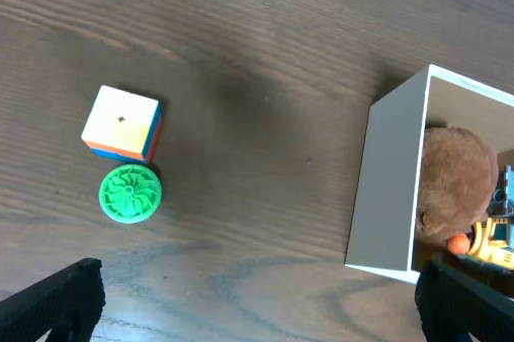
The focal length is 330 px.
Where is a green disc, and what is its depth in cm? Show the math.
Location: (130, 193)
Endpoints: (99, 193), (161, 193)
Apparent span = 161 − 99 = 62 px
True span ≈ 5.1 cm
Depth = focal length × true span / apparent span = 330 × 5.1 / 62 = 27.1 cm
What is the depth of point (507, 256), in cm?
32.2
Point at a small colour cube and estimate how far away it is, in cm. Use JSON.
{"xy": [121, 131], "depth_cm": 27.1}
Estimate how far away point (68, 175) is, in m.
0.30
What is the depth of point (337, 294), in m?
0.33
